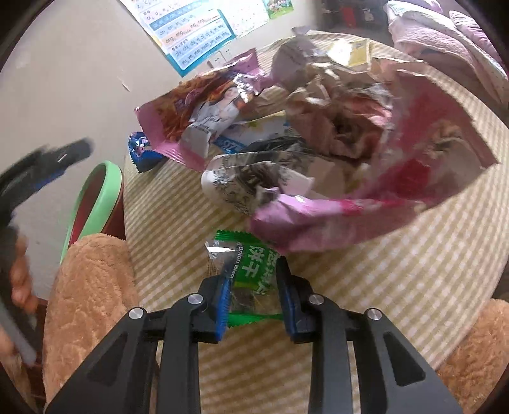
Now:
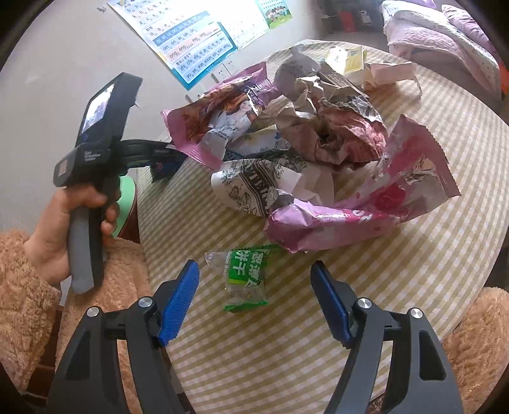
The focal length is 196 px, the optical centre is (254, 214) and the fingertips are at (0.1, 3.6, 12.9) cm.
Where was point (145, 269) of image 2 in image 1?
[130, 270]
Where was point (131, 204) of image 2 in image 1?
[117, 195]
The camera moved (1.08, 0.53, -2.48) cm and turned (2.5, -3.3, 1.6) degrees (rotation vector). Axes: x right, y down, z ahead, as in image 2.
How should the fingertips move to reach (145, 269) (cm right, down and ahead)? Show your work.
In image 1: (130, 270)
Lens distortion: too large to triangulate
Depth by eye ≈ 20.4 cm
Right of the camera ≈ -13.3 cm
Down from the camera ≈ 6.7 cm
From the fingertips = (right, down, depth) − fingertips = (-13.3, 6.7, 20.4) − (0.1, 3.6, 12.9) = (-13.4, 3.1, 7.5) cm
If I closed now, would that point be between the fingertips? no
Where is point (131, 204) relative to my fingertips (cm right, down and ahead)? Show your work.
In image 1: (117, 195)
Lens distortion: too large to triangulate
Depth by eye ≈ 28.2 cm
Right of the camera ≈ -20.8 cm
Down from the camera ≈ -1.6 cm
From the fingertips = (right, down, depth) − fingertips = (-20.8, -1.6, 28.2) − (0.1, 3.6, 12.9) = (-20.9, -5.2, 15.3) cm
If I closed now, would that point be between the fingertips? no
